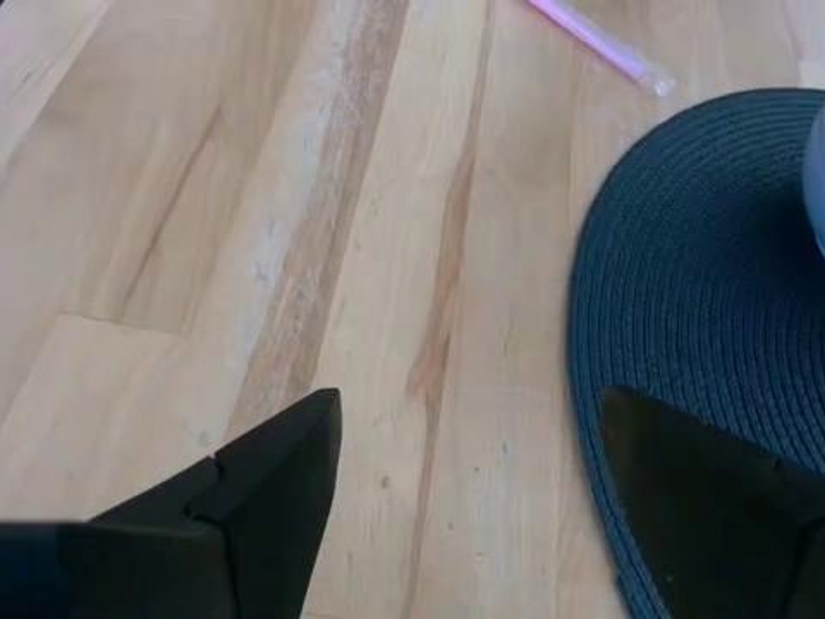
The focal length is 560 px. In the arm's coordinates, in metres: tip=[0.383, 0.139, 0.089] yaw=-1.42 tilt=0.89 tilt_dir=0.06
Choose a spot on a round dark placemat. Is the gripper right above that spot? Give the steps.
Round dark placemat: at (719, 324)
Spot straight below the gripper: (415, 500)
Error right in the image ≈ 0.130 m
Error up in the image ≈ 0.075 m
Image right, in the arm's axes = (cos(yaw), sin(yaw)) = (cos(-1.42), sin(-1.42)) = (0.150, -0.989)
Image up, in the arm's axes = (-sin(yaw), cos(yaw)) = (0.989, 0.150)
Move = error right × image right + error up × image up = 0.130 × (0.150, -0.989) + 0.075 × (0.989, 0.150) = (0.094, -0.117) m
Target = tip + move = (0.383, 0.139) + (0.094, -0.117) = (0.477, 0.022) m
Distance to move = √(0.094² + (-0.117)²) = 0.150 m
Lined up (within 0.02 m)? 0.150 ≥ 0.02, so no
